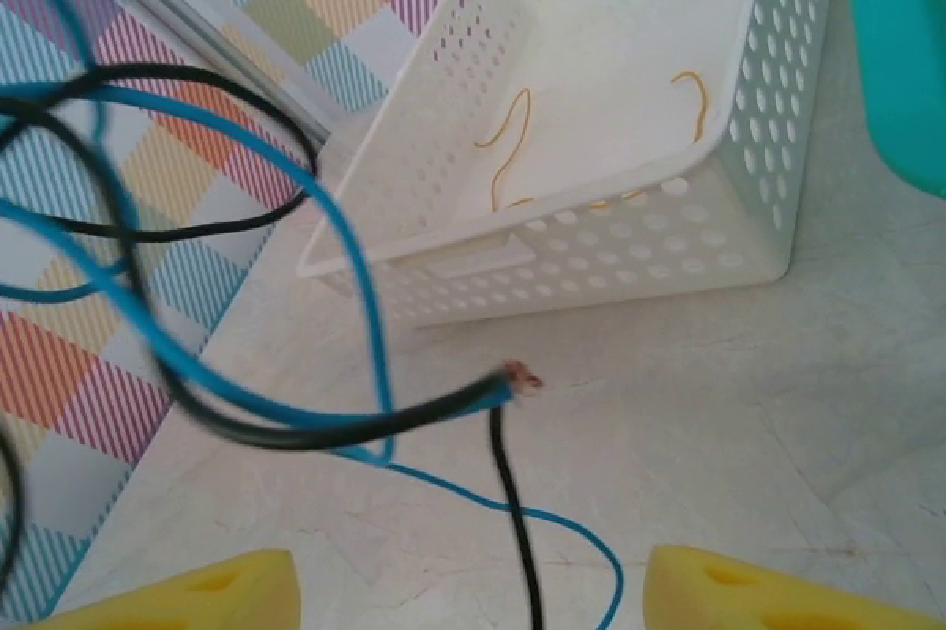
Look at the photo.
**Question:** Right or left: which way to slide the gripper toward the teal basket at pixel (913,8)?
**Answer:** right

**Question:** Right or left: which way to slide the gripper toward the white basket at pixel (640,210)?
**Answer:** right

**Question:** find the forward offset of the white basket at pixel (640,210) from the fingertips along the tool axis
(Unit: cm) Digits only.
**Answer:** 14.6

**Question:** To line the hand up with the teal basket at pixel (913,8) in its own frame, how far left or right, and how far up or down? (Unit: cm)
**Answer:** 9.2 to the right; 7.9 up

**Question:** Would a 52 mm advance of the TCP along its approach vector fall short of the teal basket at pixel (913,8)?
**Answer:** Yes.

